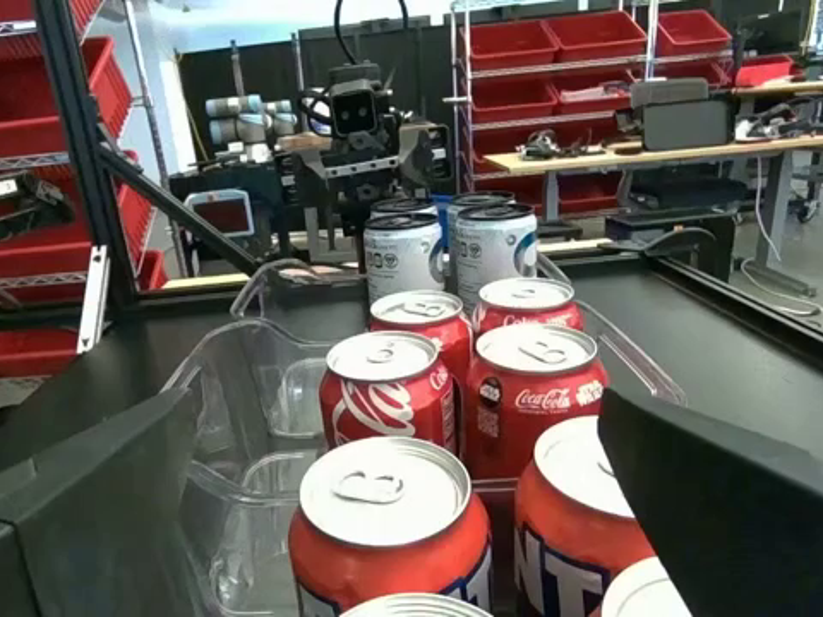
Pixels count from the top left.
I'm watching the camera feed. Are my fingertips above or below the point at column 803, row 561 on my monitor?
above
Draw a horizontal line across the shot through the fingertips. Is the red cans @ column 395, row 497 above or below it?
below
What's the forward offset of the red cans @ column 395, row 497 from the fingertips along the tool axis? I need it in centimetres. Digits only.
4.3
